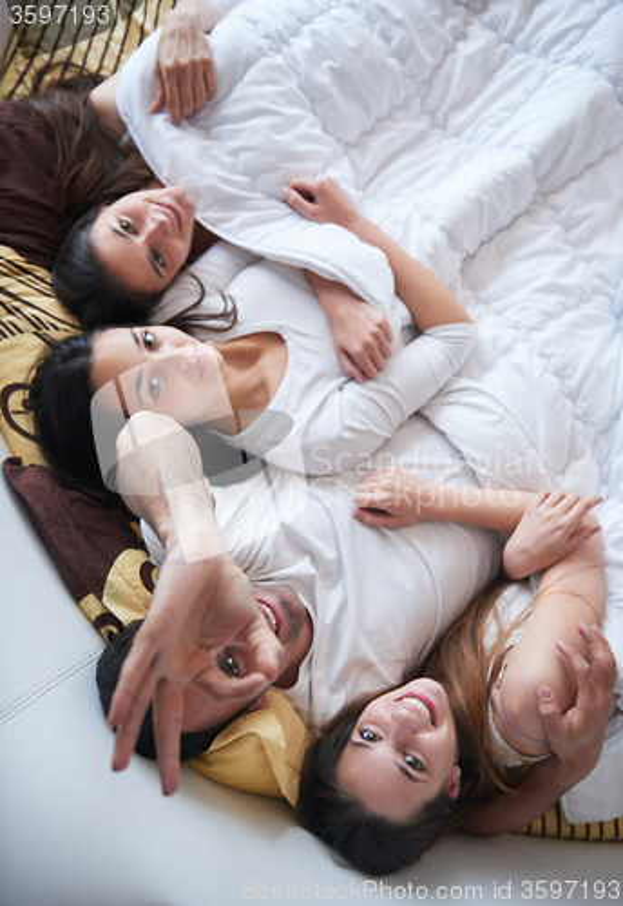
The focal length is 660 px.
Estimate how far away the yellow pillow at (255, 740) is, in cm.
72.6
